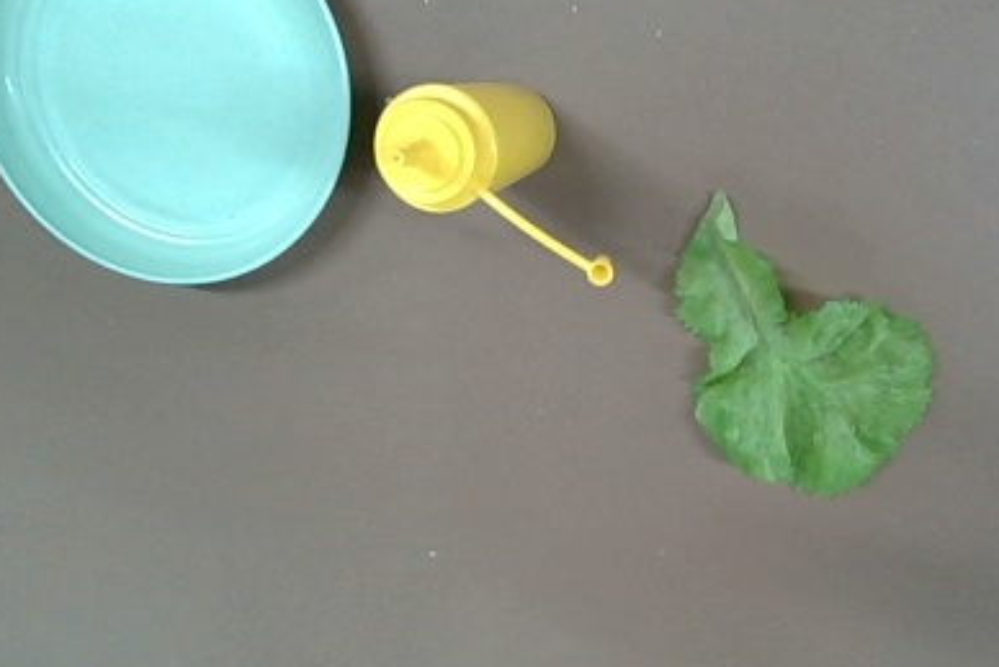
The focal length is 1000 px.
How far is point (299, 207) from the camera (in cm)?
51.1
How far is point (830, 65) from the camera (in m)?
0.49
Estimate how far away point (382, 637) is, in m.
0.60
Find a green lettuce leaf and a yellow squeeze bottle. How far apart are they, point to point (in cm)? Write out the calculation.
Green lettuce leaf: pixel (812, 400), depth ≈ 52.6 cm
Yellow squeeze bottle: pixel (451, 142), depth ≈ 36.2 cm
Difference in the image plane ≈ 18.6 cm
Depth difference = 52.6 - 36.2 = 16.4 cm
Straight-line distance = sqrt(difference in the image plane^2 + depth difference^2) = sqrt(18.6^2 + 16.4^2) = 24.8 cm
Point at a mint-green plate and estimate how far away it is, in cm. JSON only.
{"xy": [155, 60], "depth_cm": 50.7}
